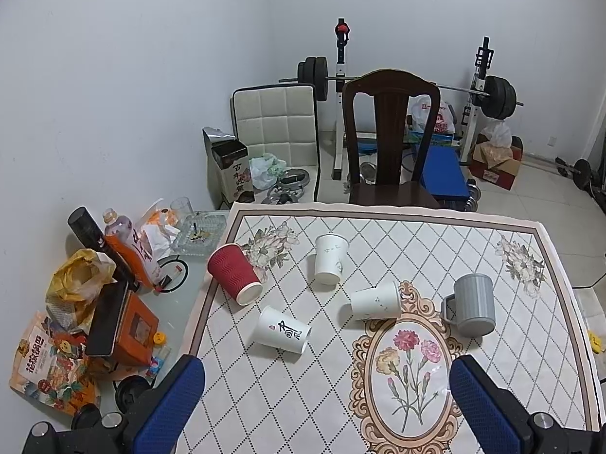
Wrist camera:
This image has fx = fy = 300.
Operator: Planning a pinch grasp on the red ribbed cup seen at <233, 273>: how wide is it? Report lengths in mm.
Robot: Around 75 millimeters
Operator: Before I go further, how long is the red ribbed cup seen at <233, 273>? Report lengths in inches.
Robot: Around 5.0 inches
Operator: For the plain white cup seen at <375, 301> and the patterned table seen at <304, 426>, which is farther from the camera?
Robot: The plain white cup
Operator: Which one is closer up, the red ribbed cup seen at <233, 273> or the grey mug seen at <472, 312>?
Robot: The grey mug
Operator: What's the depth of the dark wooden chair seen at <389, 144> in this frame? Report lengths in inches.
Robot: Around 47.4 inches
